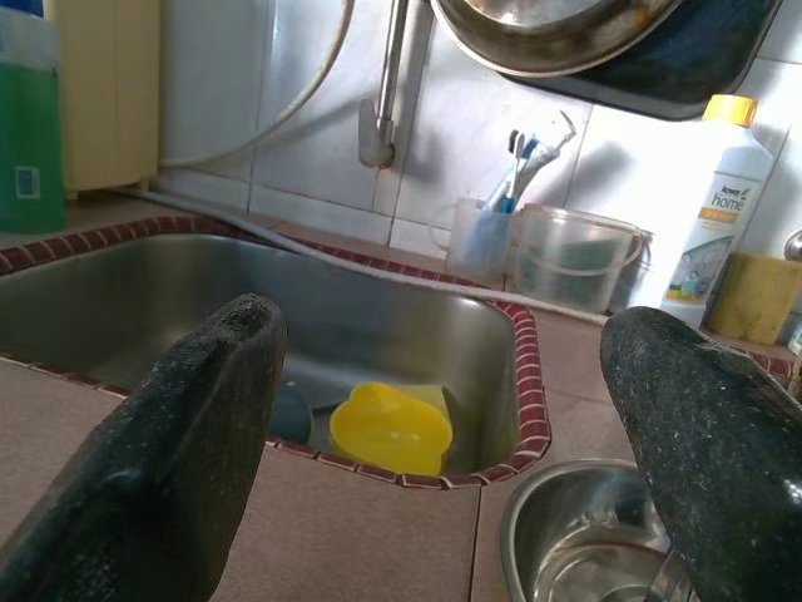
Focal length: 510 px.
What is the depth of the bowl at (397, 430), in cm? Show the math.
True span: about 10.5 cm
Edge pixels: (335, 412), (448, 446)
Span in the image = sqrt((448 - 335)^2 + (446 - 412)^2) = 118 px
Depth = focal length * true span / span in the image = 510 * 10.5 / 118 = 45.4 cm
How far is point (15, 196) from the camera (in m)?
0.415
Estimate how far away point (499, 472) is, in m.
0.257
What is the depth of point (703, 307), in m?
0.503
